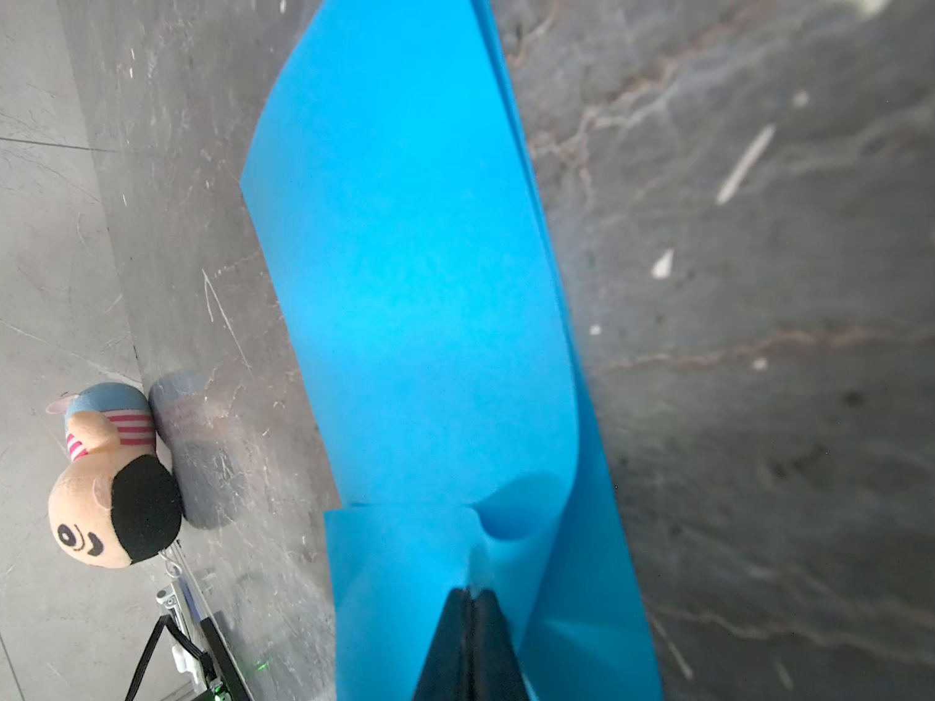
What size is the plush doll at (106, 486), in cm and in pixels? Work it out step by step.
True span ~ 16.3 cm
Opposite edges: (75, 395), (133, 562)
Apparent span = sqrt((133 - 75)**2 + (562 - 395)**2) = 177 px
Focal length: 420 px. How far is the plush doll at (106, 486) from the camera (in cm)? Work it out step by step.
Depth = focal length * true span / apparent span = 420 * 16.3 / 177 = 38.7 cm
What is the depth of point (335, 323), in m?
0.12
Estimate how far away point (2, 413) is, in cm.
46.1
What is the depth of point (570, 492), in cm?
7.2
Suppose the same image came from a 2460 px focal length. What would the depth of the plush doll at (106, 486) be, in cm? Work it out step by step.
Depth = focal length * true span / apparent span = 2460 * 16.3 / 177 = 226.5 cm
